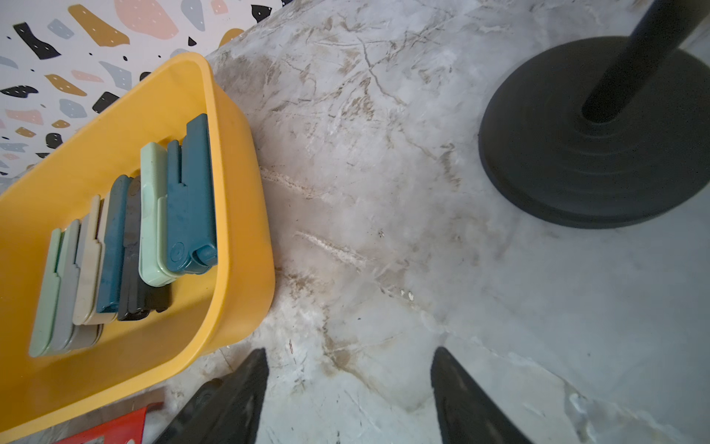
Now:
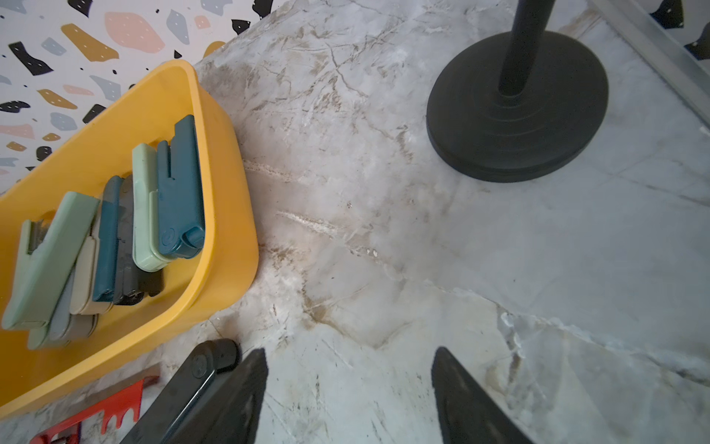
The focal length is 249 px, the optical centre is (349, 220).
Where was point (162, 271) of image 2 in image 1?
[170, 286]
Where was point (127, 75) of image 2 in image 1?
[138, 62]
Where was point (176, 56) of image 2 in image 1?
[191, 43]
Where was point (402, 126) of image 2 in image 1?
[447, 144]
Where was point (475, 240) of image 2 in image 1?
[538, 296]
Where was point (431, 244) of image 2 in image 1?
[480, 294]
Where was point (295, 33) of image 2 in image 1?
[322, 24]
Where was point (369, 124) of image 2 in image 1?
[407, 138]
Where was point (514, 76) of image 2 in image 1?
[612, 100]
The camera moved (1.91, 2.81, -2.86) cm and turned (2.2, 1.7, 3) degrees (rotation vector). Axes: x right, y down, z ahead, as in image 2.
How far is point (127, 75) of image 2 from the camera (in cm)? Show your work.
In image 1: (138, 62)
Lens distortion: small, but non-square pixels can throw off triangulation
Depth by eye ≈ 38.8 cm
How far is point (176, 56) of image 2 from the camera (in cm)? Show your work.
In image 1: (191, 43)
Lens distortion: small, but non-square pixels can throw off triangulation
Depth by eye ≈ 38.2 cm
